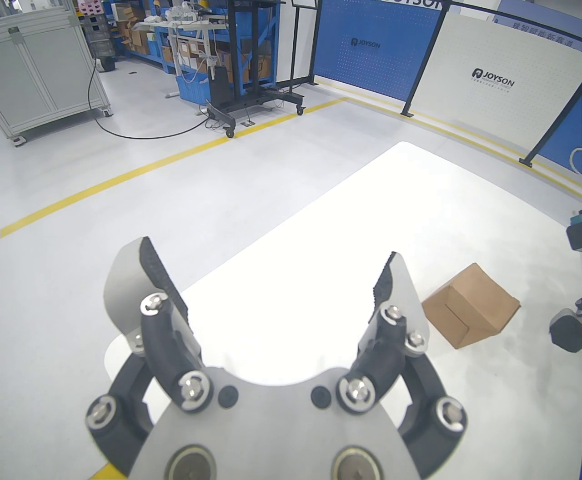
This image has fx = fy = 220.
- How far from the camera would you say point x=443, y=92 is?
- 234 cm
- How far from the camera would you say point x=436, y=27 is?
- 203 cm
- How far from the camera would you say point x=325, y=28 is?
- 274 cm
